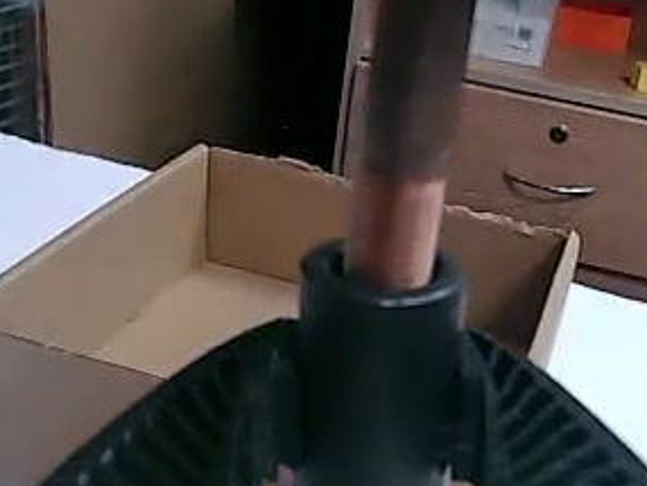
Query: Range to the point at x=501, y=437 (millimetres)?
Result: Roughly 109mm from the viewpoint.
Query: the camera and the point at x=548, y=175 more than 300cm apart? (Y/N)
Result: N
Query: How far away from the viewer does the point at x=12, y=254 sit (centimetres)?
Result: 41.9cm, roughly.
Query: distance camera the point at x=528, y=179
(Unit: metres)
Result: The depth is 1.192m.
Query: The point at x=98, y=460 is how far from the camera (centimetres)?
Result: It's roughly 10.7cm from the lens.
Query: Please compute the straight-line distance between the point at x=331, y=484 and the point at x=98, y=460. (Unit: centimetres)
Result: It comes to 3.5cm.
